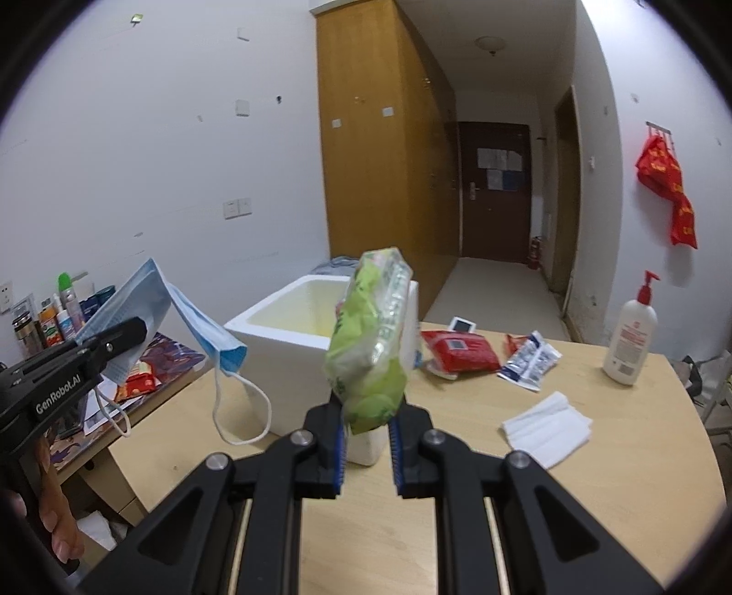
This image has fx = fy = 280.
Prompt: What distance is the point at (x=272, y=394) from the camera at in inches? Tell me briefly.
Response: The depth of the point at (x=272, y=394) is 11.5 in.

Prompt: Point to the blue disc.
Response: I can't see the blue disc here.

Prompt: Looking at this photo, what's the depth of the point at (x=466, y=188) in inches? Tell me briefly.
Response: The point at (x=466, y=188) has a depth from the camera of 140.9 in.

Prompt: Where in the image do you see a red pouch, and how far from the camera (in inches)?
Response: (x=460, y=357), 15.6 in

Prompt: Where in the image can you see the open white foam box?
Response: (x=293, y=348)

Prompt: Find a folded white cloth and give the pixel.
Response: (x=547, y=428)

